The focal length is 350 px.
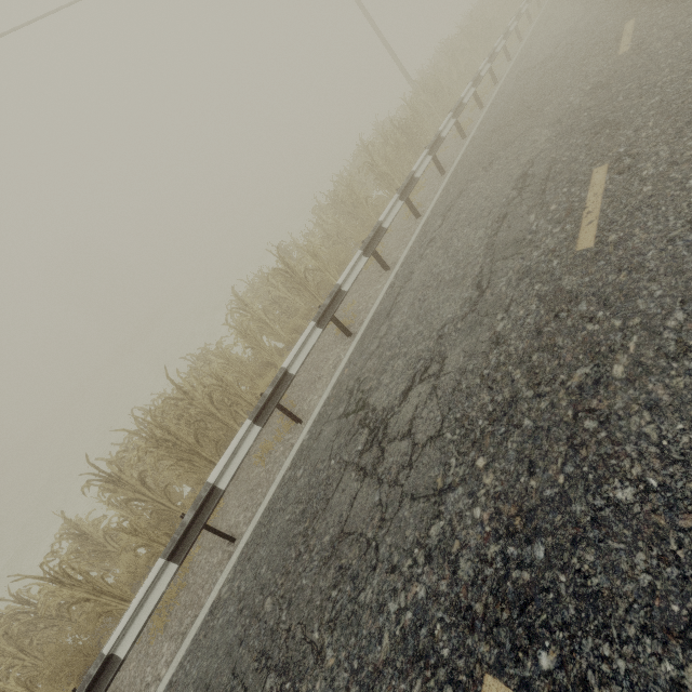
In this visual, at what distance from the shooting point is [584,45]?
8.31 m

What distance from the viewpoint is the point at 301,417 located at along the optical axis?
20.4 feet

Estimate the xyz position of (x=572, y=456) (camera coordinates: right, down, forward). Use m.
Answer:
(1.73, 0.85, 2.65)

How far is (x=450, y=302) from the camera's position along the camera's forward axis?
509 centimetres

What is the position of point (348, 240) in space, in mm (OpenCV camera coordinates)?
(95, -3716, 12195)

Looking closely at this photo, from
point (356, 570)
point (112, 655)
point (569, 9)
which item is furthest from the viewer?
point (569, 9)

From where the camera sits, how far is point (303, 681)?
2.90m

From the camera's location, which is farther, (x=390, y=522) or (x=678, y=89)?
(x=678, y=89)

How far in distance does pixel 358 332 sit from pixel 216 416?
3284mm

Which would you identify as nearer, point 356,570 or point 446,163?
point 356,570

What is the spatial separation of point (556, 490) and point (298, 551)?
2.79m

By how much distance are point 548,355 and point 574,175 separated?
3.37 metres

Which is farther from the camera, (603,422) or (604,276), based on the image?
(604,276)

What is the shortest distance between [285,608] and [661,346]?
417cm

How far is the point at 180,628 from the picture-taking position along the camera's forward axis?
185 inches

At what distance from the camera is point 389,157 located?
10.9 metres

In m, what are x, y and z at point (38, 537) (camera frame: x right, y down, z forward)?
(-14.71, 9.18, 16.55)

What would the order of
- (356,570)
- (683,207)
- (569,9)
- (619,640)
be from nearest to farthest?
(619,640)
(356,570)
(683,207)
(569,9)

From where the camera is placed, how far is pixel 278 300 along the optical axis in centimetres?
1053

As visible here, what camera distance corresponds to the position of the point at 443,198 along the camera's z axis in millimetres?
8148

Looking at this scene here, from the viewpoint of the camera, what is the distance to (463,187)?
7707 millimetres
